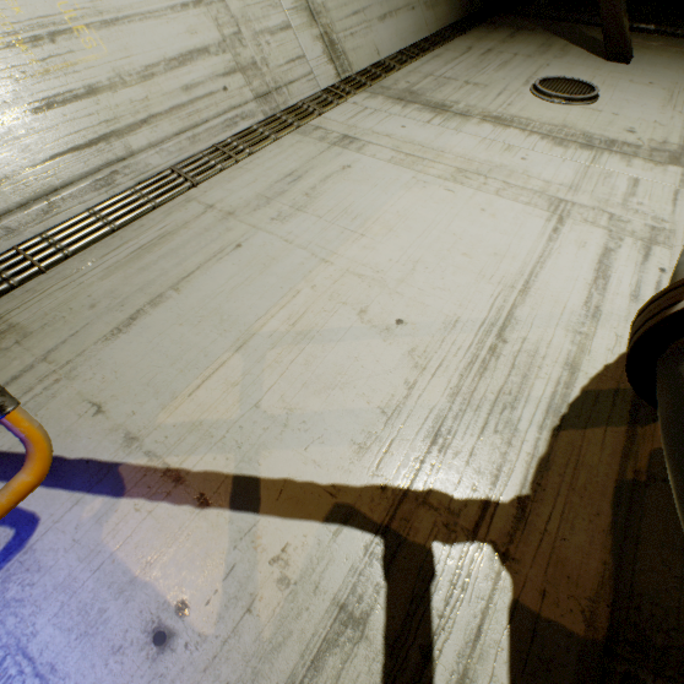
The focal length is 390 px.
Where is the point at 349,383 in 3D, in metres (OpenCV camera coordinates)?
(0.04, 0.23, 2.23)

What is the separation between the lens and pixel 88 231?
116 inches

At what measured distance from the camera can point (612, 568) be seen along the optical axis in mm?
1701

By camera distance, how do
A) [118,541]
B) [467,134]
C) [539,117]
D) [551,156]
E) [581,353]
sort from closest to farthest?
[118,541], [581,353], [551,156], [467,134], [539,117]

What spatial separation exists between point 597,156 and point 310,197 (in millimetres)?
3044

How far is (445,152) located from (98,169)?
3.28 metres

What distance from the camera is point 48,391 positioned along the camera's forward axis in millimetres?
2132

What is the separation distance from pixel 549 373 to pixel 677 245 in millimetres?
1853

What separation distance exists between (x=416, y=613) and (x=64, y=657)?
1.32 m

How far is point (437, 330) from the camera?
2.50m

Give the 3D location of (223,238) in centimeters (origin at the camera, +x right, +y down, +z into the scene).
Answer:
(-94, -82, 304)

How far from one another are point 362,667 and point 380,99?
5538mm

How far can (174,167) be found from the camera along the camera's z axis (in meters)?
3.54

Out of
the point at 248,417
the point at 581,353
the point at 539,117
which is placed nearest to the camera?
the point at 248,417

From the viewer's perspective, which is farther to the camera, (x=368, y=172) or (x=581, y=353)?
(x=368, y=172)

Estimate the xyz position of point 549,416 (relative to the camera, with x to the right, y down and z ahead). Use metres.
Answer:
(1.10, 0.39, 2.14)

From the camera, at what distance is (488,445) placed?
79.7 inches

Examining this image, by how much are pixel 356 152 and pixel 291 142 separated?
72cm

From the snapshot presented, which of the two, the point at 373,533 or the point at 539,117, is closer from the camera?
the point at 373,533

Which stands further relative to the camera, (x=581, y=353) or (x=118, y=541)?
(x=581, y=353)

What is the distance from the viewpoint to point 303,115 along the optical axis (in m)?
4.46

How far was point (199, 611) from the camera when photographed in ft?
5.08

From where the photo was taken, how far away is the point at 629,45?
240 inches
